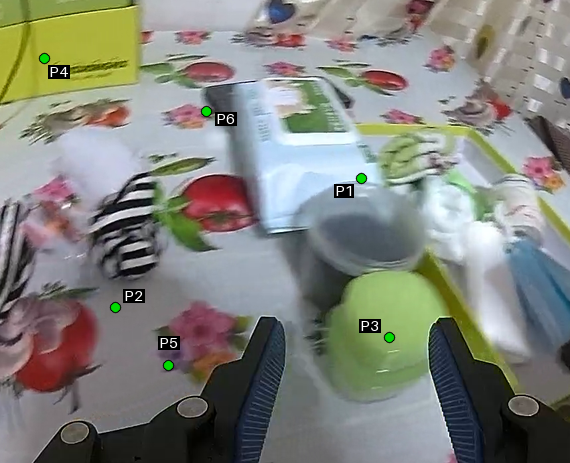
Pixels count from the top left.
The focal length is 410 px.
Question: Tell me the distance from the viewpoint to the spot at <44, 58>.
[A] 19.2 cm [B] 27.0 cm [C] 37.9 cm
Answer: [C]

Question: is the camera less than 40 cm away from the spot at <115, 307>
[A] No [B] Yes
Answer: [B]

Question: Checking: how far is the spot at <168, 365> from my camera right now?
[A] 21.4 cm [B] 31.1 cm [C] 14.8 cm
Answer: [A]

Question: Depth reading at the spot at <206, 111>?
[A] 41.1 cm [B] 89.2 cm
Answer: [A]

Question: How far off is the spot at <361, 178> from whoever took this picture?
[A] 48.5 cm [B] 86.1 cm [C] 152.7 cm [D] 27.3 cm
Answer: [D]

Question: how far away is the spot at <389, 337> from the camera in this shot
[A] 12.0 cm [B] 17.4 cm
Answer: [B]

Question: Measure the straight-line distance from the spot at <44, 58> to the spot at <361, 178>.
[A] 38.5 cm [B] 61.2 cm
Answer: [A]

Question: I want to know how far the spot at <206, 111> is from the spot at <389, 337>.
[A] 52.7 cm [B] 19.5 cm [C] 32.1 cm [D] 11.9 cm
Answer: [C]

